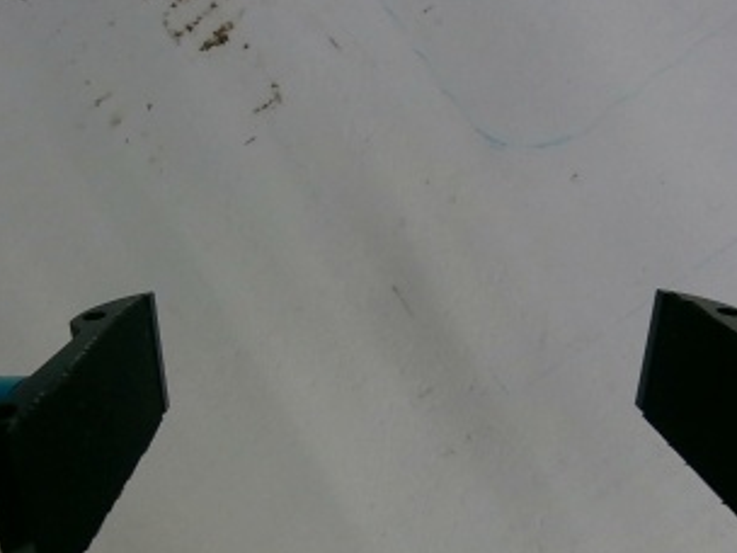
what depth is point (347, 275) at
Use centimetres. A rough figure will do.
roughly 22 cm
what is distance of point (32, 173) to the camera
Use centimetres. A rough figure will do.
roughly 22 cm
Give me the direct distance from point (347, 275) to point (284, 474). Use centimetres. A rough figure will do.
roughly 9 cm
Tell me the distance from the viewpoint to point (204, 389). Use centimetres. A rough figure will do.
roughly 22 cm
Give the depth of point (76, 309) relative to the camera. Use centimetres. A rough figure will do.
roughly 22 cm
What's the camera depth reading for point (284, 474) in centimetres? A rough figure will do.
roughly 22 cm
the depth at point (360, 30) in centimetres? A rough figure will do.
roughly 21 cm
